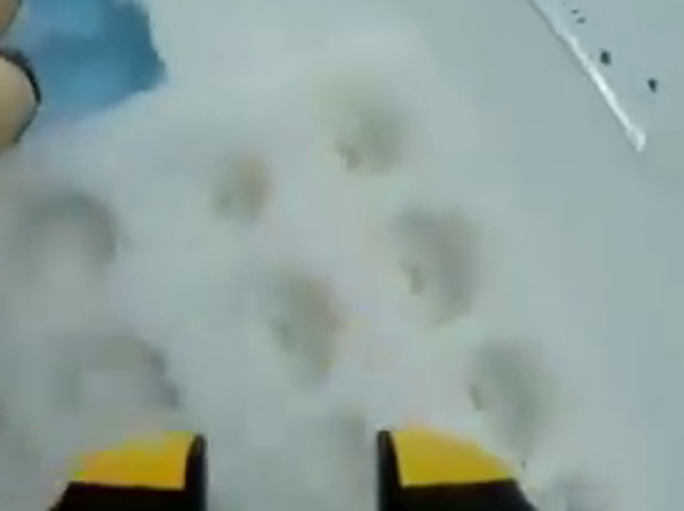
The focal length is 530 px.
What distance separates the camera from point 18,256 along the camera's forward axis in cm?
13.9

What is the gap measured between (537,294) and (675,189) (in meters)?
0.116

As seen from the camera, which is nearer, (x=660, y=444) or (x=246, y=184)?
(x=246, y=184)

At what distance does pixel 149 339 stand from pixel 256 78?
0.306 feet

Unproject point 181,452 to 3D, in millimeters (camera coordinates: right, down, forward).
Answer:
(-31, 40, 97)

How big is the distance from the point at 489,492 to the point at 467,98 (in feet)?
0.563

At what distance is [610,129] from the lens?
0.742 ft

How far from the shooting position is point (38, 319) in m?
0.136

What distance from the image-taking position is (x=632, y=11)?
0.262 m

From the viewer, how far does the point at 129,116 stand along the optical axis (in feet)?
0.515

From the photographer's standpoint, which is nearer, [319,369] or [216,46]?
[319,369]

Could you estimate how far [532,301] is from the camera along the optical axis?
0.175 meters

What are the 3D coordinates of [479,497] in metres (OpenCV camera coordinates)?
(0.025, 0.043, 0.085)

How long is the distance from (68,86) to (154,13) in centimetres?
6.6

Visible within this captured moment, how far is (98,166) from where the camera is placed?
14.9 cm

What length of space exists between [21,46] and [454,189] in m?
0.165

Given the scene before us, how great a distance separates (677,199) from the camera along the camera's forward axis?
22.2 centimetres

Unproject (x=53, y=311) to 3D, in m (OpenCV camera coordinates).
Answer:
(-0.083, 0.019, 0.137)

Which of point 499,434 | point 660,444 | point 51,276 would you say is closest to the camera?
point 51,276

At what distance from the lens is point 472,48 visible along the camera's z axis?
225mm

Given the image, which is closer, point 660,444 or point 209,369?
point 209,369

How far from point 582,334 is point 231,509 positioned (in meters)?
0.142

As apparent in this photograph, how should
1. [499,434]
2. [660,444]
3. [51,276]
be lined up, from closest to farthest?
[51,276] < [499,434] < [660,444]
